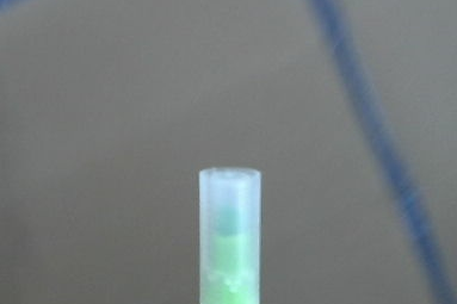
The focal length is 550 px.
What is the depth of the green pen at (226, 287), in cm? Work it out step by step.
True size ≈ 1.5 cm
Edges: (201, 287), (258, 287)
Size in pixels = 258 - 201 = 57 px
Depth = focal length · true size / size in pixels = 550 · 1.5 / 57 = 14.5 cm
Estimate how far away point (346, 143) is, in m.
0.25
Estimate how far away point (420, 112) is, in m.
0.25
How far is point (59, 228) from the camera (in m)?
0.25
